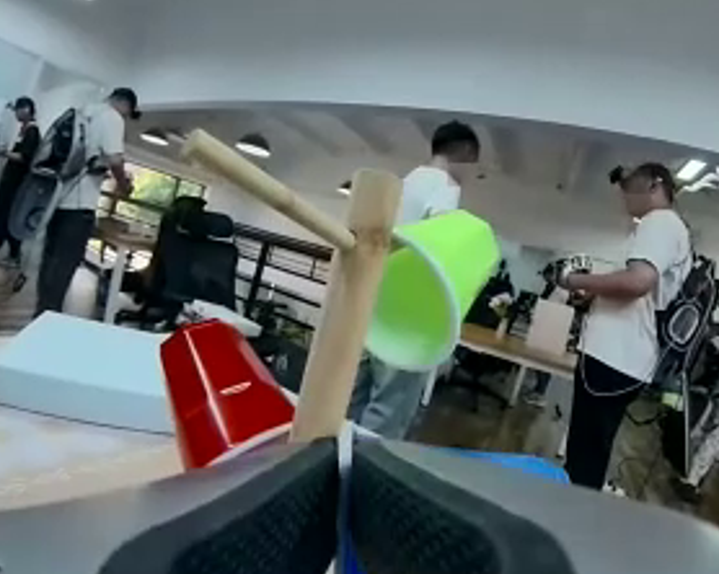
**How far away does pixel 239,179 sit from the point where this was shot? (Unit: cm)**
Looks like 10.4 centimetres.

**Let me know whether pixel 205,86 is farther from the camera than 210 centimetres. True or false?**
True

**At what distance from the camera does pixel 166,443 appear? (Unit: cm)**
It's 47.6 centimetres away.

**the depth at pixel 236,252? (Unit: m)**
Its depth is about 2.543 metres.

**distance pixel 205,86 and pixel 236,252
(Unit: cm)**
Just about 242.4 centimetres.

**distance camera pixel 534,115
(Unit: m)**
Looks like 2.433 metres.

